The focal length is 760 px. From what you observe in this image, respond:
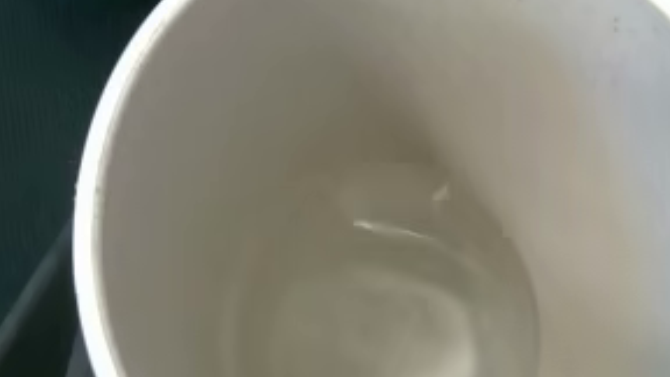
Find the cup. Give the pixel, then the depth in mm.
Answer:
[631,140], 97 mm

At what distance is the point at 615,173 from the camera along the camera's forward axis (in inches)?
4.00

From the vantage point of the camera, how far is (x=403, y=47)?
107mm

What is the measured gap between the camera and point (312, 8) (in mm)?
97

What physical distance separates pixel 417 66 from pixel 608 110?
0.090ft

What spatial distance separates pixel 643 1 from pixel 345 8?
36 millimetres

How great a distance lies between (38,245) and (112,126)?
0.14 m

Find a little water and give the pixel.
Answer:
(410, 350)

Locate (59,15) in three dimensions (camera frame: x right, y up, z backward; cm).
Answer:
(-7.7, 4.8, -21.4)

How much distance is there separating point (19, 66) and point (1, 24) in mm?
14

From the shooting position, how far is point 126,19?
0.702 feet

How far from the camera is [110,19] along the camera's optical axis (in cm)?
21.4

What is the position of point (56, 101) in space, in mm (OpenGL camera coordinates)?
(-76, 24, -209)

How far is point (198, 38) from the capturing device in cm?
8.7

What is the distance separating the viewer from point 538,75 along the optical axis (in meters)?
0.10

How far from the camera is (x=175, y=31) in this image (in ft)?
0.27
